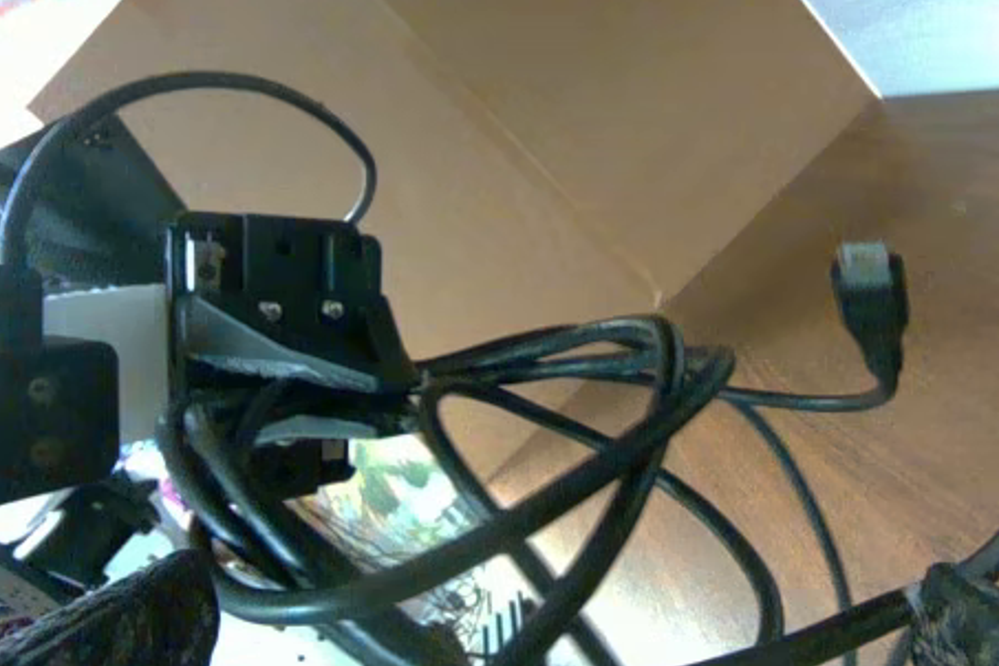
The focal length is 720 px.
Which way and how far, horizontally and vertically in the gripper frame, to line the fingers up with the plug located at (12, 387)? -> Left by 150 millimeters, down by 21 millimeters.
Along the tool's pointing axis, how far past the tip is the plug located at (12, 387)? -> 94 millimeters.
